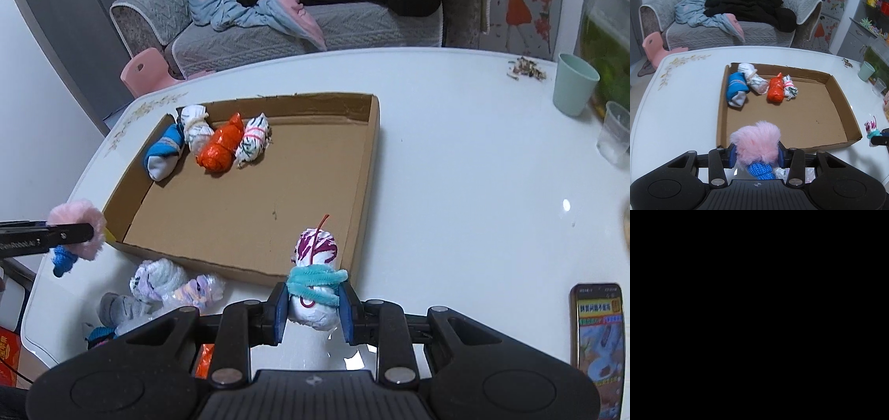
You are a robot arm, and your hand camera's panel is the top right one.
what is distance between the cardboard tray at <837, 85> and point <791, 97>
Report lengths in cm.

15.2

At what distance from the camera does the cardboard tray at <837, 85> appear? Report lengths in cm.

33.1

How much depth separates point <813, 123> from point <750, 43>? Report lengths in cm.

76.0

Is it point <848, 104> or point <803, 23> that's closer to the camera?

point <848, 104>

What is the depth value of point <735, 130>? Report lengths in cm.

25.9

Point <791, 97> — depth? Report lengths in cm.

32.3

